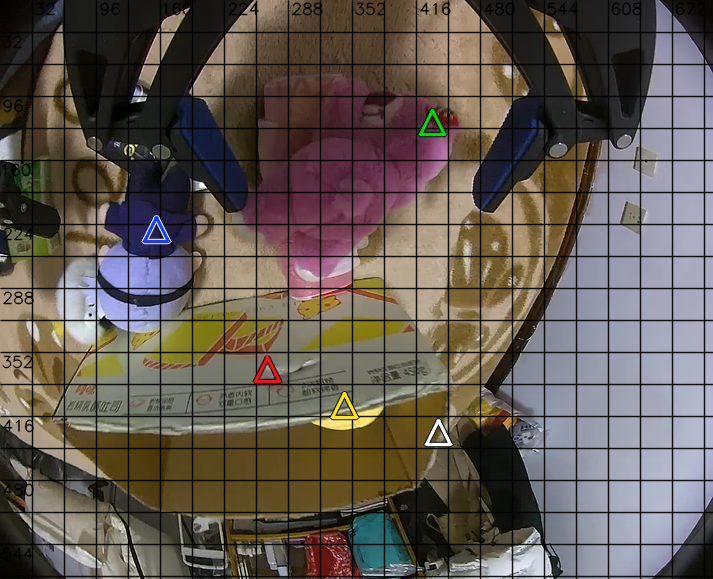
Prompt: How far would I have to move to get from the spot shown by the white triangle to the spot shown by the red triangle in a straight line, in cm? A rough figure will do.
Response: Roughly 10 cm

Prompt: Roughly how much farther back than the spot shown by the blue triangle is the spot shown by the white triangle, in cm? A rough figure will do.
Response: Roughly 2 cm

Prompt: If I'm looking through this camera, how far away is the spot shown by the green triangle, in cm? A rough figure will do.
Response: Roughly 10 cm

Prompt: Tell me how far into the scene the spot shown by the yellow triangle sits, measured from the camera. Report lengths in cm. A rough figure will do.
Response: Roughly 10 cm

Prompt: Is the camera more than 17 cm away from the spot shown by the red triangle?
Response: No

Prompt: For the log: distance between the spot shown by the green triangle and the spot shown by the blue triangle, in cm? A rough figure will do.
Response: Roughly 14 cm

